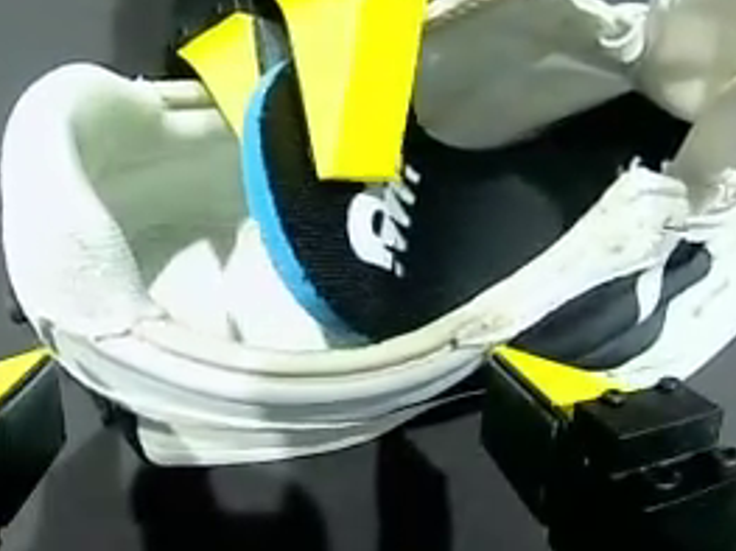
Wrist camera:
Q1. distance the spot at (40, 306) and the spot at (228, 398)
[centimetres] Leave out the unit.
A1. 3.8

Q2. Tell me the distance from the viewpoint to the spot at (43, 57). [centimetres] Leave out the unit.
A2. 23.1

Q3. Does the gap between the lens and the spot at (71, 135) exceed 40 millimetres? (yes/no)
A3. Yes.

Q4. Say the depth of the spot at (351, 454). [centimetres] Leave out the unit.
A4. 18.7

